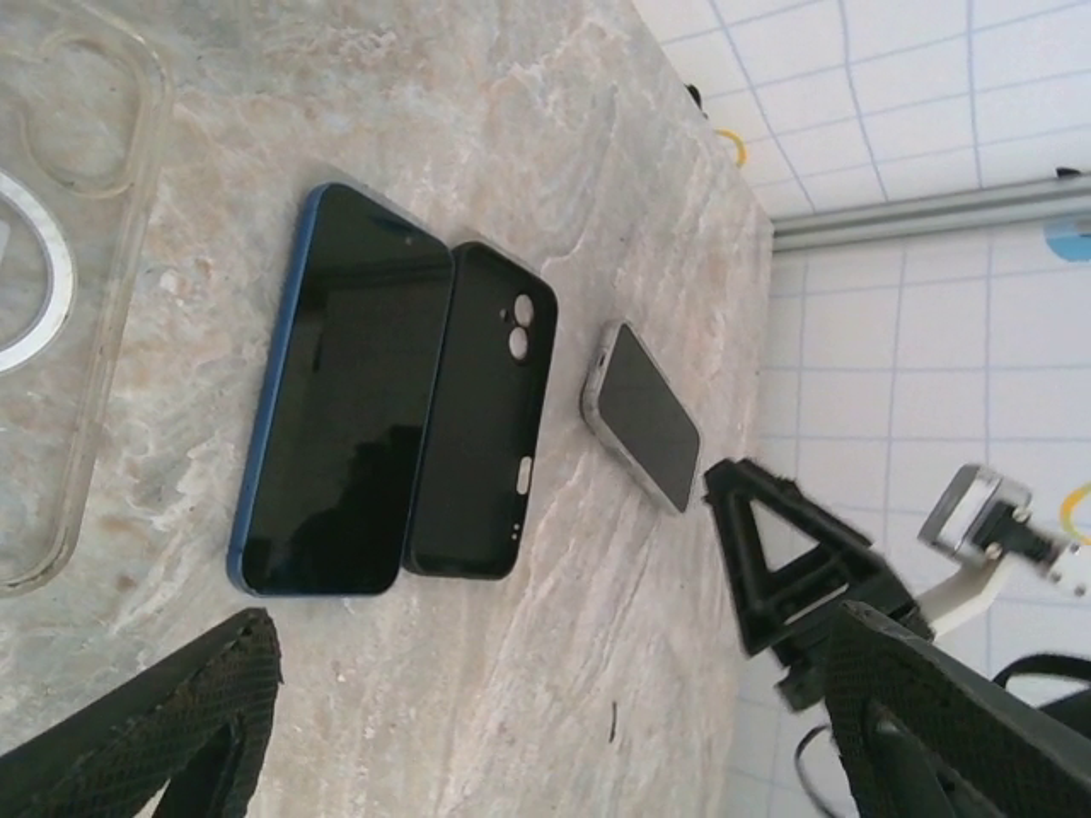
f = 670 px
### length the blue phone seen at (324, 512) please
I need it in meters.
Looks like 0.146 m.

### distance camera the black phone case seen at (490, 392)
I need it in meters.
It's 0.318 m away.

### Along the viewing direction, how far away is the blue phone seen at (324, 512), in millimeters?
It's 238 mm away.

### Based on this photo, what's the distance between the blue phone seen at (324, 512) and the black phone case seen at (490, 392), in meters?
Around 0.105 m, point to point.

